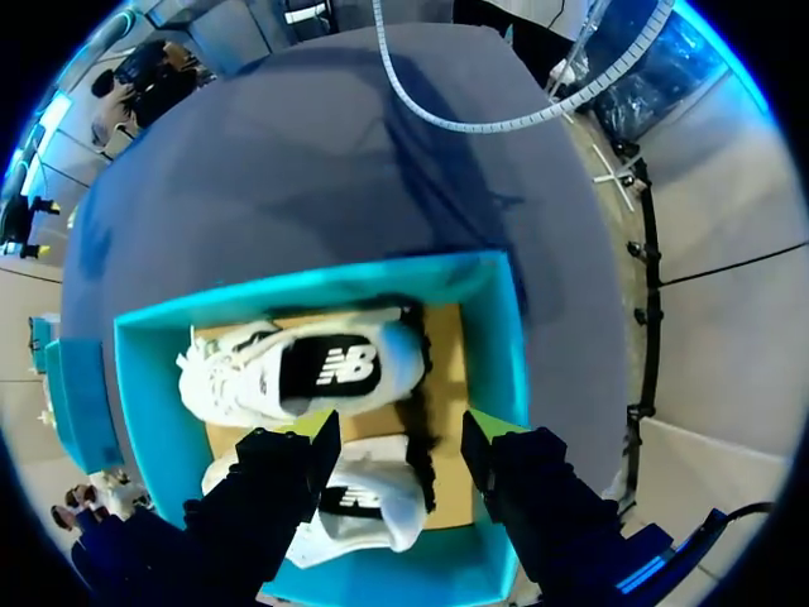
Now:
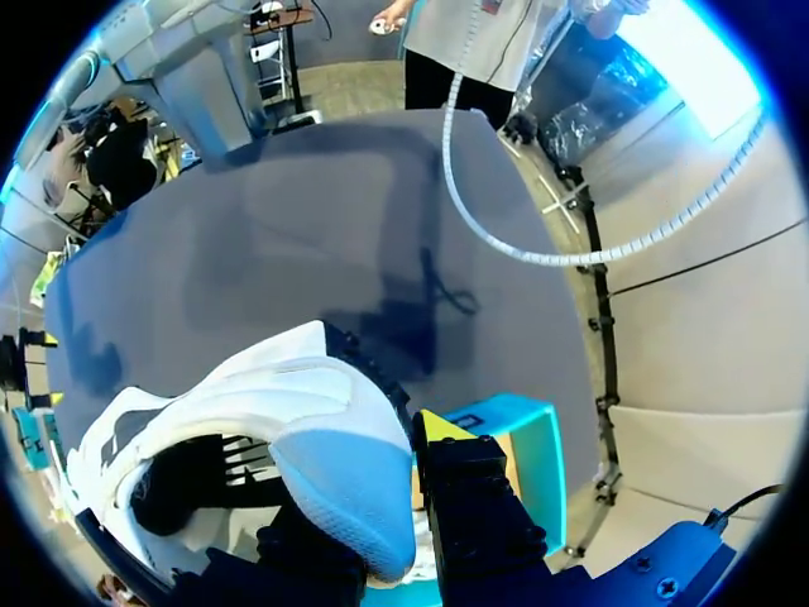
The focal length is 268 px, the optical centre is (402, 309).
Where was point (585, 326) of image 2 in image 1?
[630, 317]
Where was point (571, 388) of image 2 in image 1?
[590, 327]
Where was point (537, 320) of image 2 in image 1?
[536, 205]
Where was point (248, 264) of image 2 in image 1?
[217, 141]
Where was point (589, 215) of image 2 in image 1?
[646, 196]
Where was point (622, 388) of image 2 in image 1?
[659, 398]
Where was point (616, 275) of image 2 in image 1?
[669, 262]
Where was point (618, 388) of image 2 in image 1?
[655, 398]
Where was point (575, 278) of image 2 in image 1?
[625, 260]
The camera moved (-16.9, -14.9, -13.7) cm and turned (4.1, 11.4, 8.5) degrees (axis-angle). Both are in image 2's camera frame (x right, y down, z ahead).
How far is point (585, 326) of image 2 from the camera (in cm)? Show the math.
In image 1: (630, 317)
Lens distortion: too large to triangulate
Depth by eye ≈ 137.9 cm
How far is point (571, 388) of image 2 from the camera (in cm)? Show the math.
In image 1: (590, 327)
Lens distortion: too large to triangulate
Depth by eye ≈ 45.2 cm
